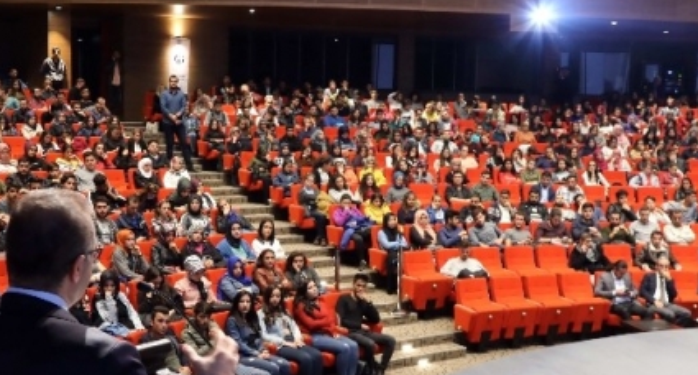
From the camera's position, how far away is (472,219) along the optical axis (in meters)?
8.53

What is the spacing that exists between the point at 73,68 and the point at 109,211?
807 centimetres

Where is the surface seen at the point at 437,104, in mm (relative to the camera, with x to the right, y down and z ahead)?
(1316, -1247, 12950)

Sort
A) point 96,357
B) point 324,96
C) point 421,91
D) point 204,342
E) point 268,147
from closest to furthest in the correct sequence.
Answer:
point 96,357
point 204,342
point 268,147
point 324,96
point 421,91

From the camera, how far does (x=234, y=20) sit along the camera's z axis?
14321 millimetres

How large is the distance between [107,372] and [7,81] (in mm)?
14331

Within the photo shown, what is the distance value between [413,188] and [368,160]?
2.13ft

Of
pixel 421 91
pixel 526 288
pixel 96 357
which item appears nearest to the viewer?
pixel 96 357

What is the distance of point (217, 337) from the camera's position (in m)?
1.28

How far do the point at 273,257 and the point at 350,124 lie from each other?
5.55 meters

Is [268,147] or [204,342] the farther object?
[268,147]

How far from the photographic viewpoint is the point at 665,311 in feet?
25.0

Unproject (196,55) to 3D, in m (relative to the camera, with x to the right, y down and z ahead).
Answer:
(-2.58, -2.23, 14.23)

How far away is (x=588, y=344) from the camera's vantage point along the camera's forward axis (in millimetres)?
5479

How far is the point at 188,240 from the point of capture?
23.0 ft

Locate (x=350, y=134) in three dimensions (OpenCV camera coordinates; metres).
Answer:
(0.01, -0.71, 11.39)

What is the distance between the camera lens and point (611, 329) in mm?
7846

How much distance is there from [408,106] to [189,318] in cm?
822

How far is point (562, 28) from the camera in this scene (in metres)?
15.4

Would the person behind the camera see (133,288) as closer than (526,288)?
Yes

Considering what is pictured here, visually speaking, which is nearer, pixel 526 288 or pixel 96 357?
pixel 96 357

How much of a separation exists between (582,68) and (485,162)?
5952 mm

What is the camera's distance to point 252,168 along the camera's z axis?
32.0 feet
